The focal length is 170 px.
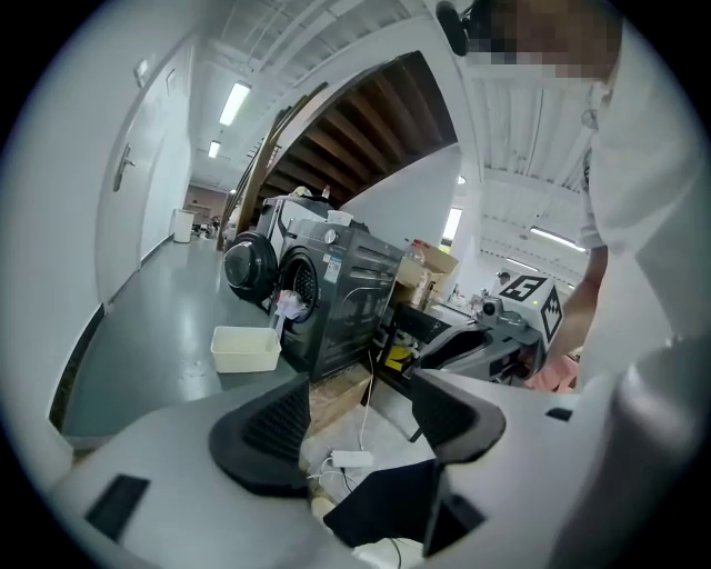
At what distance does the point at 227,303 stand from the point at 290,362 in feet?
3.21

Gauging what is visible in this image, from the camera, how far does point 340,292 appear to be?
2.455 ft

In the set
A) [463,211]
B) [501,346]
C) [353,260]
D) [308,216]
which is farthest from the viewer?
[463,211]

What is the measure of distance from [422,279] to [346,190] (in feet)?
6.85

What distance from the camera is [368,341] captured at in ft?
3.81

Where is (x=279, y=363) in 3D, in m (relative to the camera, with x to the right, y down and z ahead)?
(-0.485, 0.479, 0.924)

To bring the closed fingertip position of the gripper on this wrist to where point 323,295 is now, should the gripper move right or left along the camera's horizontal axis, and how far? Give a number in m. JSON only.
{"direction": "left", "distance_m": 0.164}

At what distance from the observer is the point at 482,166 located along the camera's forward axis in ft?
5.33

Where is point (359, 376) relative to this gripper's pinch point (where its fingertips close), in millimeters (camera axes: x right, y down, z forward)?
(0, 560, 952)

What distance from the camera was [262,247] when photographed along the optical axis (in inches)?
38.53

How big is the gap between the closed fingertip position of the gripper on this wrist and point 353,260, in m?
0.65

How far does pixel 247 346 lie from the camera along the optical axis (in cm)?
91.3

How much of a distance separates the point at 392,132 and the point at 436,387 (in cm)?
239.7

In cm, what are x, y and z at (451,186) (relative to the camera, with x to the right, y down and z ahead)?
(113.6, -122.2, 171.1)

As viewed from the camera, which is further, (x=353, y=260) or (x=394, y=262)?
(x=394, y=262)

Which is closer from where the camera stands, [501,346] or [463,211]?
[501,346]

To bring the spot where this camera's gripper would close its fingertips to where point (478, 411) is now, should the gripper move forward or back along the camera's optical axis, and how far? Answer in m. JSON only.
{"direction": "back", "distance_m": 0.069}

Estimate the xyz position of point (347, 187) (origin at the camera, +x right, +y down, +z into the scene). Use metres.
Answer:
(-0.162, -1.461, 2.258)

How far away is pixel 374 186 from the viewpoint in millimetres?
2264

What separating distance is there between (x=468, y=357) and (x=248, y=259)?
3.740 ft

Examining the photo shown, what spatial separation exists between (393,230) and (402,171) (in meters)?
0.86

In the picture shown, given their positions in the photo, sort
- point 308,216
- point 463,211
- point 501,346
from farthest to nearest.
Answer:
point 463,211, point 308,216, point 501,346

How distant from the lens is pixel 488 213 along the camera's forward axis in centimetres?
317.9

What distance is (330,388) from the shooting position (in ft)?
2.90

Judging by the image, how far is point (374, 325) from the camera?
1.14m

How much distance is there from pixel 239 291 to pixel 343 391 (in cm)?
98.8
